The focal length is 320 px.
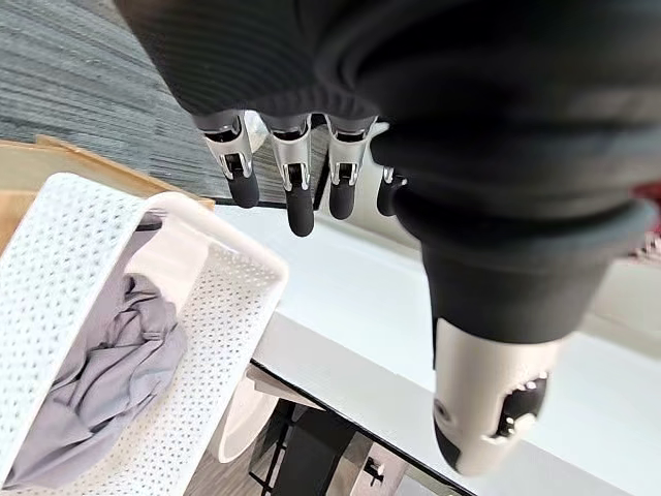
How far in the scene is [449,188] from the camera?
63mm

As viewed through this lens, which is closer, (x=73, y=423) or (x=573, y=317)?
(x=573, y=317)

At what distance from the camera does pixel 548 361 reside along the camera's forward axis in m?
0.076

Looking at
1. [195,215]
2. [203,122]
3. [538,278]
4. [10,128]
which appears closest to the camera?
[538,278]

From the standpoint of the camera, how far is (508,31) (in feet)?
0.145

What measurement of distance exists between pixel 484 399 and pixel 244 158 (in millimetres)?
136

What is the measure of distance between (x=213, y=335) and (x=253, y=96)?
41.5 centimetres

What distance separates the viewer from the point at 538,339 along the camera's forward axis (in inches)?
2.78

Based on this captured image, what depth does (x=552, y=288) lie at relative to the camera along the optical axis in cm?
6.3

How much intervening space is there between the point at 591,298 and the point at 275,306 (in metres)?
0.395

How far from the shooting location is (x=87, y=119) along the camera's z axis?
0.601 m

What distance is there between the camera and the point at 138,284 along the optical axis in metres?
0.376

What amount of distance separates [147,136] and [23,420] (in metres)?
0.632

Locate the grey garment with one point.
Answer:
[114, 361]

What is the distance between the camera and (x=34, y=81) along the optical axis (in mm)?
520

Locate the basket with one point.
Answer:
[227, 300]

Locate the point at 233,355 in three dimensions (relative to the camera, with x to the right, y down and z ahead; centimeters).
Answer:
(-13.9, 12.2, 43.7)

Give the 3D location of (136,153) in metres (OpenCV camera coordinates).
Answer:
(-0.430, -0.244, 0.696)

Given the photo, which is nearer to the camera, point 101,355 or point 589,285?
point 589,285
